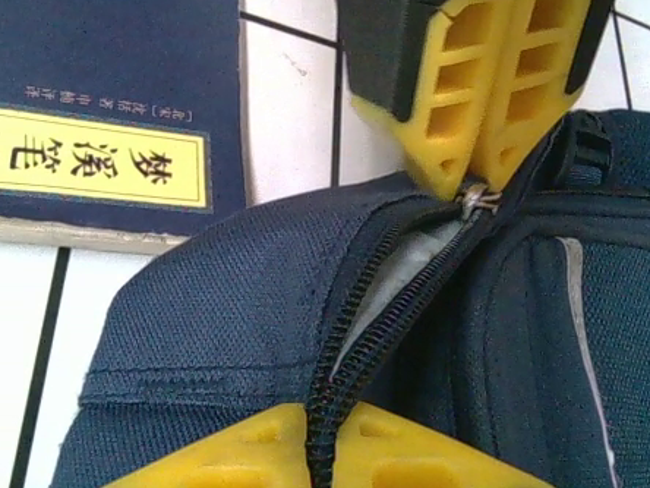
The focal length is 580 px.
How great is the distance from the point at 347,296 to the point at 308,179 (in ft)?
0.474

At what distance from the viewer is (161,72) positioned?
217 mm

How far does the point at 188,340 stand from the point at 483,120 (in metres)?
0.092

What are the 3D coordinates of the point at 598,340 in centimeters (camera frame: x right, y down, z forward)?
(8.4, 3.0, 18.2)

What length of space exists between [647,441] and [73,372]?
17.9cm

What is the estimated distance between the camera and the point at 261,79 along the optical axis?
0.244 meters

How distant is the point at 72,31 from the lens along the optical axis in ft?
0.676

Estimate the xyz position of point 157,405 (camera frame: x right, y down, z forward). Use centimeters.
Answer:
(-3.0, 2.9, 10.5)

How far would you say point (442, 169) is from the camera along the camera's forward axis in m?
0.152

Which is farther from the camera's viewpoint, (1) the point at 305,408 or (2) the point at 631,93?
(2) the point at 631,93

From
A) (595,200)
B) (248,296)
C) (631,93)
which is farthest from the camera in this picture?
(631,93)

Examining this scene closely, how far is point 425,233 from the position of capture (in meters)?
0.132

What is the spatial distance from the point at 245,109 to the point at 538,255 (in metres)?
0.128

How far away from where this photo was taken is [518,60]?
0.143m

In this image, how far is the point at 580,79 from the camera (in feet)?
0.480

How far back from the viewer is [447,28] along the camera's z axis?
0.407 ft

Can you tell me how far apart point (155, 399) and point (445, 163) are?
93 millimetres

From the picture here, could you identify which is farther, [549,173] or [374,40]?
[549,173]

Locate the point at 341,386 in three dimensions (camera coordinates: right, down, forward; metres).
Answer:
(0.002, 0.021, 0.088)

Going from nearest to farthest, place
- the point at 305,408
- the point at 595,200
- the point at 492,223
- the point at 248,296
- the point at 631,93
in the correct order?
1. the point at 305,408
2. the point at 248,296
3. the point at 492,223
4. the point at 595,200
5. the point at 631,93

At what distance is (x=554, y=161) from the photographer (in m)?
0.233

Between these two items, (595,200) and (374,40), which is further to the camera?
(595,200)

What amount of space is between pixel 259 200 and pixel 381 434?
15.8 cm
